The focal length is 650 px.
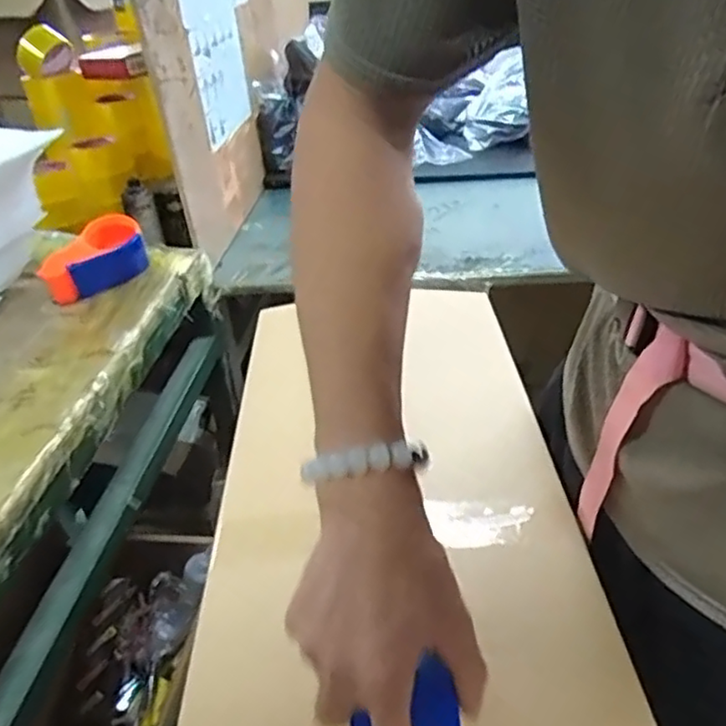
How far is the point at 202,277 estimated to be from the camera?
105.7 cm

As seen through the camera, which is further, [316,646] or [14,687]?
[14,687]

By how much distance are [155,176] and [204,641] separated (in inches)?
37.55

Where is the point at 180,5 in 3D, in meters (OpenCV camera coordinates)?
(-0.297, -0.581, 1.054)

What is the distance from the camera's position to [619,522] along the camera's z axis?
1.572 ft

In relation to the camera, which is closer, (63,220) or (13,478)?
(13,478)

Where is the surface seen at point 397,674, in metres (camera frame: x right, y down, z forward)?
(0.017, 0.150, 0.312)

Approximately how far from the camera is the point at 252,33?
1.415m

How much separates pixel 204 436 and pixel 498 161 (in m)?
0.941

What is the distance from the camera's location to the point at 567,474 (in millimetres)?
574

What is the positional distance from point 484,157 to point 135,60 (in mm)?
804

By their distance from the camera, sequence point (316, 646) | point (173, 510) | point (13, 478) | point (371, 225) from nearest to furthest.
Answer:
1. point (316, 646)
2. point (371, 225)
3. point (13, 478)
4. point (173, 510)

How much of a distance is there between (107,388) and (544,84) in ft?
2.017

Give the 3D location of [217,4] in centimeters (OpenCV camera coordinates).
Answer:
(-27.6, -67.8, 122.7)

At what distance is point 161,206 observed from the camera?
1098 millimetres

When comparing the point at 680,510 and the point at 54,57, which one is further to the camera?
the point at 54,57

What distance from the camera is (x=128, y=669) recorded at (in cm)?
127.1

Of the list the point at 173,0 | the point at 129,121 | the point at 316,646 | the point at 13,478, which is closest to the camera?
the point at 316,646

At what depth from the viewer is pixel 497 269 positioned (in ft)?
3.604

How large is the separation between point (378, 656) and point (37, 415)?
1.792ft

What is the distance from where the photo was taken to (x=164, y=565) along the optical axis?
132.2 cm

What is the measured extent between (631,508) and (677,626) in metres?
0.122

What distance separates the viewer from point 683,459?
1.335ft
